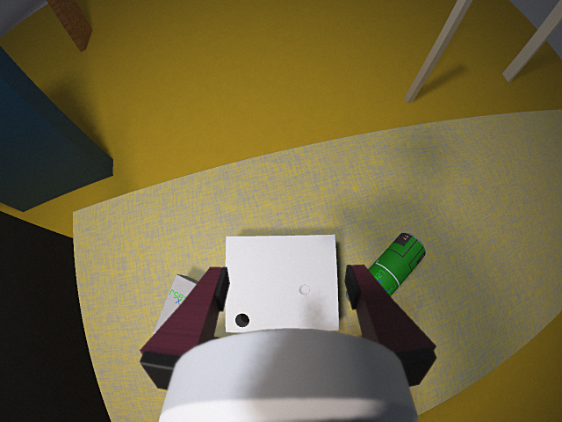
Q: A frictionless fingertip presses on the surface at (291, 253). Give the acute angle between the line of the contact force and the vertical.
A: 0 degrees
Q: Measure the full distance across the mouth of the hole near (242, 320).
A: 0.7 inches
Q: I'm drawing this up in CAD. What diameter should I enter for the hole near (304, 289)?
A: 0.6 inches
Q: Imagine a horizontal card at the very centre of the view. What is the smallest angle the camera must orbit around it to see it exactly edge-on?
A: 74 degrees
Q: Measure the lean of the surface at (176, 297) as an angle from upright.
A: 90 degrees
